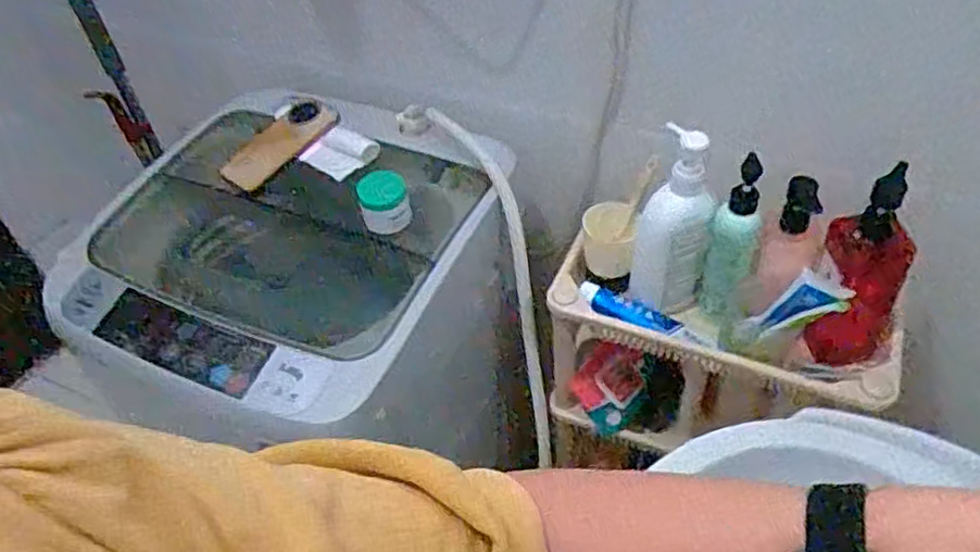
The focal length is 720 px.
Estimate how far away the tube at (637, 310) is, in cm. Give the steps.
Endpoints: (579, 288), (678, 330)
Physical span ≈ 13.6 cm
Span in pixels = √((678 − 579)² + (330 − 288)²) = 108 px
Distance = focal length × physical span / span in pixels = 720 × 13.6 / 108 = 90.7 cm
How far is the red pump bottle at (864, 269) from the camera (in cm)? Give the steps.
Endpoints: (899, 161), (854, 364)
Physical span ≈ 22.3 cm
Span in pixels = √((899 − 854)² + (364 − 161)²) = 208 px
Distance = focal length × physical span / span in pixels = 720 × 22.3 / 208 = 77.2 cm
